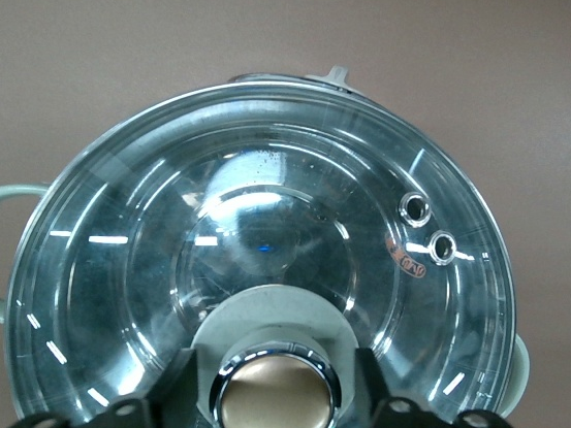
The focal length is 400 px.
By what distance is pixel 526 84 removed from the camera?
1.085ft

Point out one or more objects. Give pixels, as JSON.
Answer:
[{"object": "domed glass lid", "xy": [267, 254]}]

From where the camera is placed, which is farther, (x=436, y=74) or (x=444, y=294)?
(x=436, y=74)

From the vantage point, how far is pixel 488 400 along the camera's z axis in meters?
0.202

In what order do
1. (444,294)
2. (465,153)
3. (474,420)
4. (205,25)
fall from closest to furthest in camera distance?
1. (474,420)
2. (444,294)
3. (205,25)
4. (465,153)

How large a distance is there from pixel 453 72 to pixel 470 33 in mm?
34

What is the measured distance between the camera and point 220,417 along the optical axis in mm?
136

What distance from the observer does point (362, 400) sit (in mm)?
128

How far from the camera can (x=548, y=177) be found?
1.124 ft

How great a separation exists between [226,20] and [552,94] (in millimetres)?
280

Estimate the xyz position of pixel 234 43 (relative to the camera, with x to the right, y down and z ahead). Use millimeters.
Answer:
(-39, -131, 309)

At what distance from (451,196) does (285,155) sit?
0.090m

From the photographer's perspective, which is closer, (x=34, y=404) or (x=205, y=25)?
(x=34, y=404)

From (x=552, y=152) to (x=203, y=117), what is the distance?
31.2 cm

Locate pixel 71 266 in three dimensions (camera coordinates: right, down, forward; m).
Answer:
(-0.106, 0.026, 0.202)

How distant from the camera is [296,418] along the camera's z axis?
0.136m

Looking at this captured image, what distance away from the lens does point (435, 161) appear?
0.194 metres

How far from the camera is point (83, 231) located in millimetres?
199
